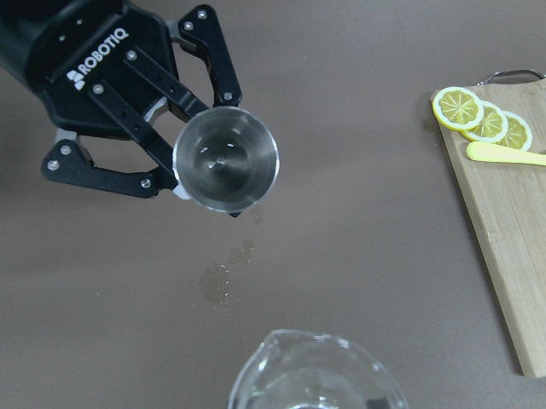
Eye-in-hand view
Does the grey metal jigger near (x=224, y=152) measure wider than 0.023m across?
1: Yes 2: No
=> 1
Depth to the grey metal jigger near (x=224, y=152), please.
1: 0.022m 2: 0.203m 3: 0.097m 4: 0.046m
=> 2
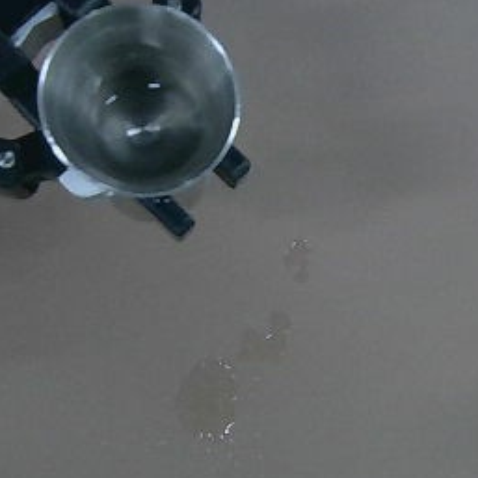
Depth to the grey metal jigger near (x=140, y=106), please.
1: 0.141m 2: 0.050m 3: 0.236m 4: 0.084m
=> 3
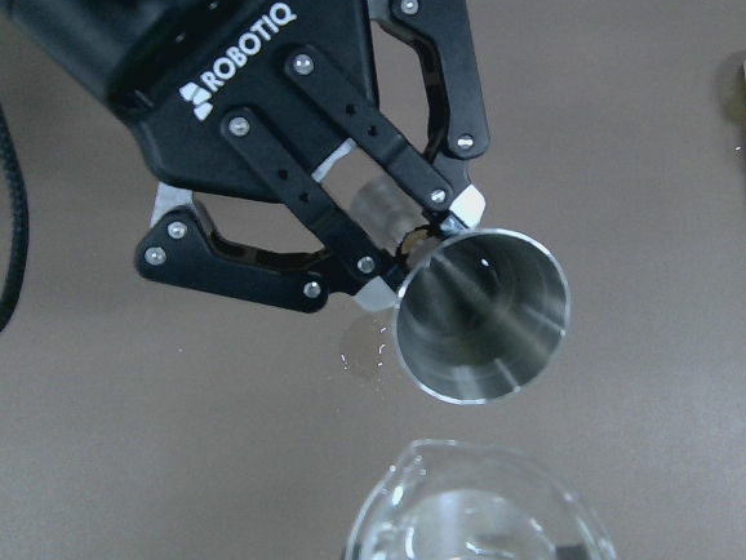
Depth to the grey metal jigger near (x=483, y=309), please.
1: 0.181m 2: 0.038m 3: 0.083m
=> 1
